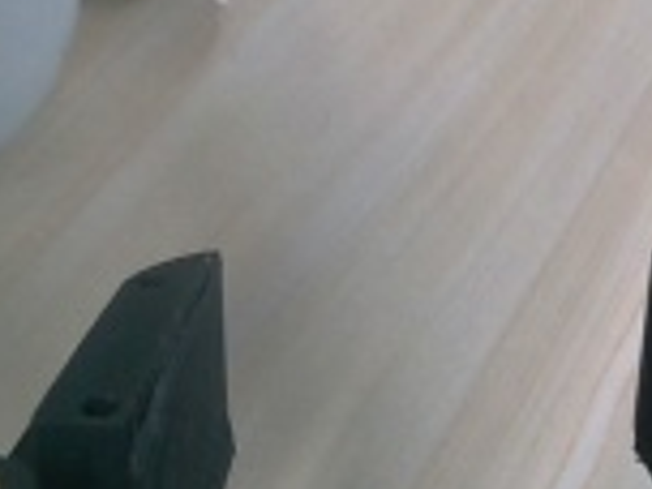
Operator: Estimate depth: pixel [396, 105]. Measure in centimetres. Return JSON.
Robot: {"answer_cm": 20.4}
Operator: Estimate depth: pixel [315, 426]. Measure in centimetres. Return JSON.
Robot: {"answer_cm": 17.0}
Operator: Estimate depth: pixel [32, 79]. Measure in centimetres. Return JSON.
Robot: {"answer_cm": 17.7}
Operator: Estimate depth: pixel [529, 6]. Measure in centimetres. Return JSON.
Robot: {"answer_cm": 22.3}
Operator: Estimate depth: pixel [203, 203]. Measure in centimetres. Return JSON.
Robot: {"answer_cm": 18.7}
Operator: Estimate depth: pixel [156, 328]. Measure in centimetres. Return JSON.
Robot: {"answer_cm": 8.8}
Operator: Find the distance between pixel [105, 229] and the camera. Measure in centimetres. Return JSON.
Robot: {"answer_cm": 18.1}
Operator: Give the 3D distance separating pixel [156, 328] and pixel [529, 6]. Measure in centimetres. Return JSON.
Robot: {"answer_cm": 16.3}
